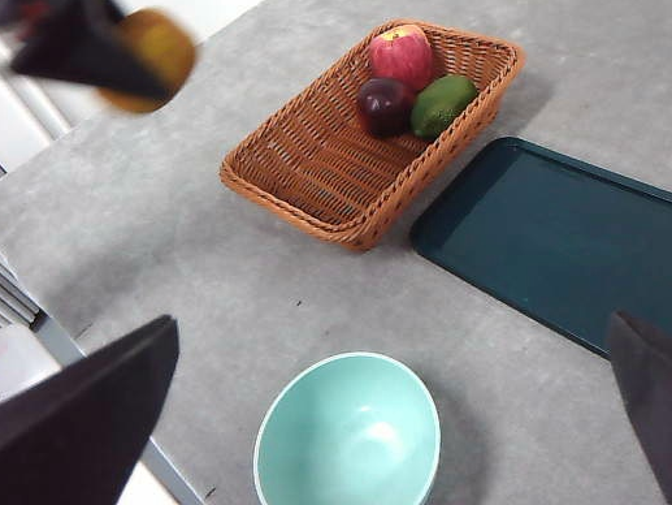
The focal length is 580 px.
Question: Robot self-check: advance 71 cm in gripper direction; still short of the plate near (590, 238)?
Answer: No.

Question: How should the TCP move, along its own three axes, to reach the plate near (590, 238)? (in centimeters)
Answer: Right 16.5 cm, down 14.2 cm, forward 33.7 cm.

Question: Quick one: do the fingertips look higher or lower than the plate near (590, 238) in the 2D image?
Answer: Lower.

